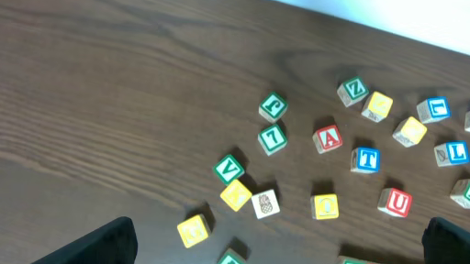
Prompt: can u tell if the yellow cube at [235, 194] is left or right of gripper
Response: Left

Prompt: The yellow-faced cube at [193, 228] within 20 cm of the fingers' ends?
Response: No

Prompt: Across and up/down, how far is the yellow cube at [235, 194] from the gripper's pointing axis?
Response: 5.4 cm to the left; 17.1 cm down

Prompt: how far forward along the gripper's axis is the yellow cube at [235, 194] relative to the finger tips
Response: 23.5 cm

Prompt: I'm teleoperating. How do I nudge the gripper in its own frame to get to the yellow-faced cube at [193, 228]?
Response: 10.4 cm to the left; 20.0 cm down; 20.5 cm forward

